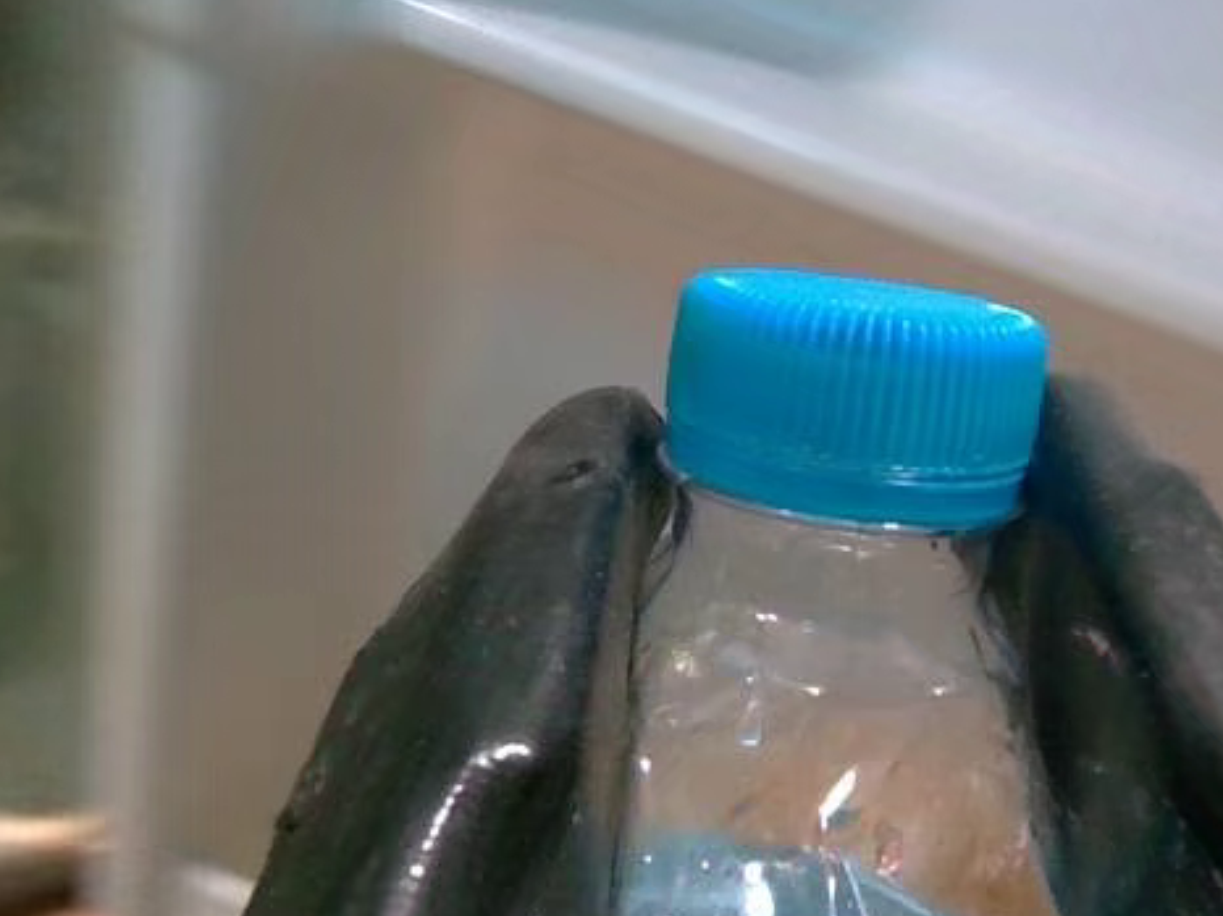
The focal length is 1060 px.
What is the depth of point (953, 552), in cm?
8.3
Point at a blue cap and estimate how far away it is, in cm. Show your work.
Location: (830, 397)
Opposite edges: (671, 374), (1035, 426)
Span in pixels = √((1035 − 671)² + (426 − 374)²) = 368 px
Physical span ≈ 2.9 cm
Distance = focal length × physical span ÷ span in pixels = 1060 × 2.9 ÷ 368 = 8.4 cm
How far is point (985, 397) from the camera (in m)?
0.08
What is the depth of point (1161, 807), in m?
0.06
